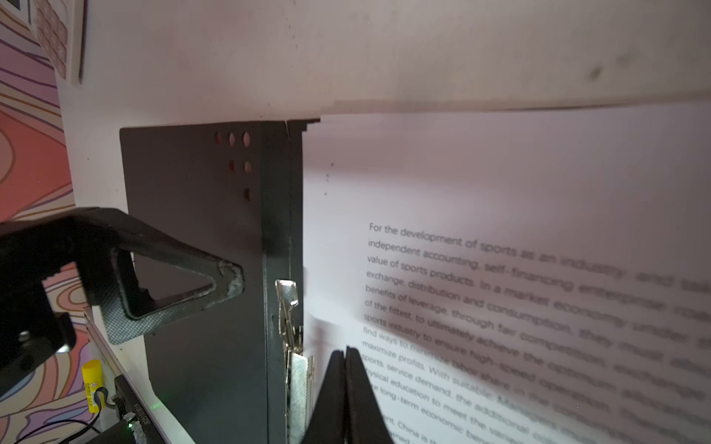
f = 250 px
For the surface at 101,360 and the surface at 295,15, which is farther from the camera? The surface at 101,360 is further.
How far away does the surface at 386,272 sit from the point where this was shot? The camera is 11.0 cm from the surface at 386,272.
How far is the surface at 54,187 from where the picture was taken? 46.2 cm from the camera.
What's the camera depth reading for the surface at 292,109? Looks like 12.6 cm.
Next: the surface at 580,392 or the surface at 274,329, which is closer to the camera? That would be the surface at 580,392.
